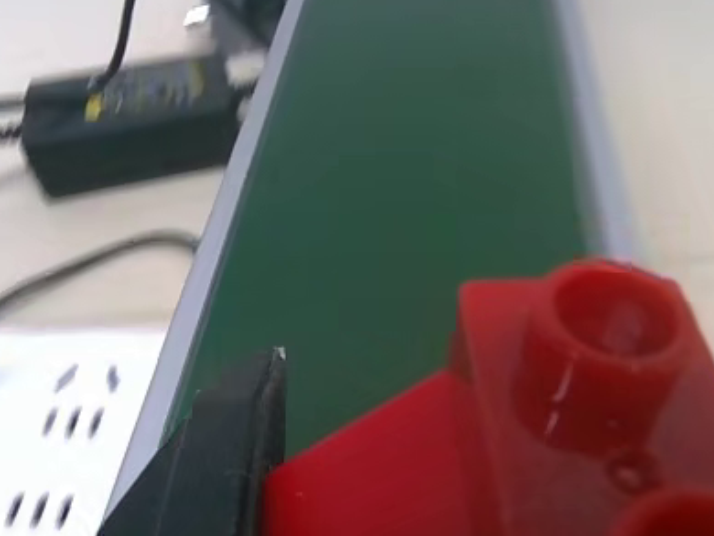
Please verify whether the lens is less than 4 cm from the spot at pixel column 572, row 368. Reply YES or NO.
NO

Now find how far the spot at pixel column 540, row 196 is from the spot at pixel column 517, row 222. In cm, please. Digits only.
1.1

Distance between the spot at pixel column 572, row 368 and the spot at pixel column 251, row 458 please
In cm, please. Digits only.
3.4

